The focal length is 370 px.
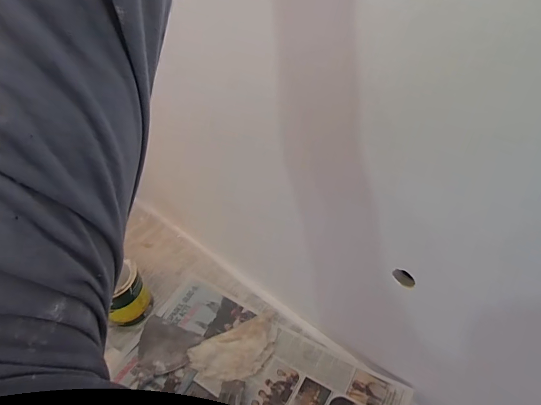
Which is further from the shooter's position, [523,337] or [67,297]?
[523,337]

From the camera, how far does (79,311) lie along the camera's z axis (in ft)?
0.618

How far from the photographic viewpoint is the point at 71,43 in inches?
7.03

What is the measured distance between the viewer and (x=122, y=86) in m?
0.194

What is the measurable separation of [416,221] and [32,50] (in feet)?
1.367

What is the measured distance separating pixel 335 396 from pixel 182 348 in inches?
13.13

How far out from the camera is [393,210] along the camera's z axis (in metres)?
0.469

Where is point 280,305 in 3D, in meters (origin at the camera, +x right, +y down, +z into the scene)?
(0.022, 0.239, 0.864)

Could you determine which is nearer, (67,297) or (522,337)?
(67,297)

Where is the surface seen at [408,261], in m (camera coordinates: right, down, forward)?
(0.186, 0.080, 0.503)

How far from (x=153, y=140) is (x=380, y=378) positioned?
79.1 centimetres

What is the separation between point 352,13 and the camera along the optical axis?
33.2 centimetres

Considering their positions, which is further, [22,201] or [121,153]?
[121,153]

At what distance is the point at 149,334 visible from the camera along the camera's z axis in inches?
32.85

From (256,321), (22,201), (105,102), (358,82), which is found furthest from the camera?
(256,321)

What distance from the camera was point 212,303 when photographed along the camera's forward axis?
879 millimetres

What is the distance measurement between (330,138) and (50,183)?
33.6cm

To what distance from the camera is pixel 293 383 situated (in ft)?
2.471

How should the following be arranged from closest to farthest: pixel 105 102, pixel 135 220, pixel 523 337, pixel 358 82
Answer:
pixel 105 102
pixel 358 82
pixel 523 337
pixel 135 220

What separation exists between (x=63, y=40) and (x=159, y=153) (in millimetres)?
882

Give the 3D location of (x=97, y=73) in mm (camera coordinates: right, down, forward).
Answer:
(-86, -64, 185)

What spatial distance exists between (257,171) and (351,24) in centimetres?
62.8

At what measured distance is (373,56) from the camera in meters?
0.350
